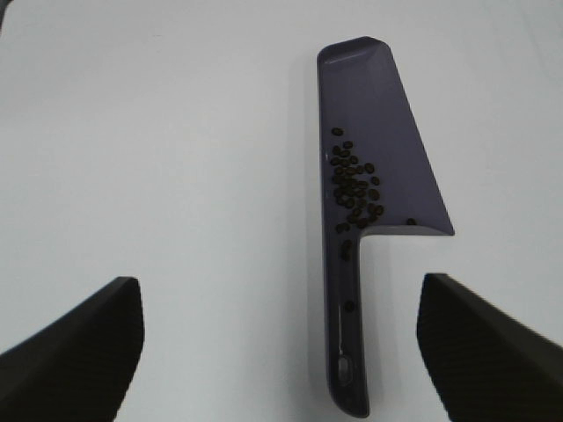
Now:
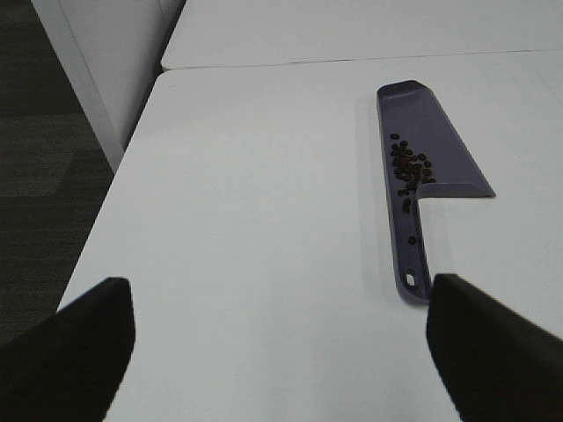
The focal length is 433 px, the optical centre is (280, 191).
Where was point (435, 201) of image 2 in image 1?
[380, 241]
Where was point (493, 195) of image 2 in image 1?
[452, 233]
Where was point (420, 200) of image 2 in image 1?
[362, 240]
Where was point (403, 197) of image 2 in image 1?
[342, 235]
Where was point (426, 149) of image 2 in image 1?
[375, 154]
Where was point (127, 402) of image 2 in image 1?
out of view
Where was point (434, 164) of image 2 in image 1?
[383, 182]
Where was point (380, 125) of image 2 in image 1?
[320, 112]
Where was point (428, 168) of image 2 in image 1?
[376, 188]
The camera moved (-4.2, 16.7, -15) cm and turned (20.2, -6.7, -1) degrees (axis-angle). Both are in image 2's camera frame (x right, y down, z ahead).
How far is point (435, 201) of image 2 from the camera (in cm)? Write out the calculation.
Match in image 1: (380, 241)
Lens distortion: small
With the camera's turn undone = (380, 241) rotated by (-20.2, 6.7, 1) degrees = (448, 418)
Parallax in y = 418 − 201 = 217 px
Pixels from centre = 418 − 191 = 227 px
Depth = (focal length × move down − pixels from centre × move ahead) ÷ parallax = (433 × 16.7 − 227 × (-15)) ÷ 217 = (7231.1 − (-3405)) ÷ 217 = 10636.1 ÷ 217 = 49.0 cm
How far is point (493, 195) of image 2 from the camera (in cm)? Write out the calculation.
Match in image 1: (452, 233)
Lens distortion: small
With the camera's turn undone = (452, 233) rotated by (-20.2, 6.7, 1) degrees = (535, 412)
Parallax in y = 412 − 195 = 217 px
Pixels from centre = 412 − 191 = 221 px
Depth = (focal length × move down − pixels from centre × move ahead) ÷ parallax = (433 × 16.7 − 221 × (-15)) ÷ 217 = (7231.1 − (-3315)) ÷ 217 = 10546.1 ÷ 217 = 48.6 cm
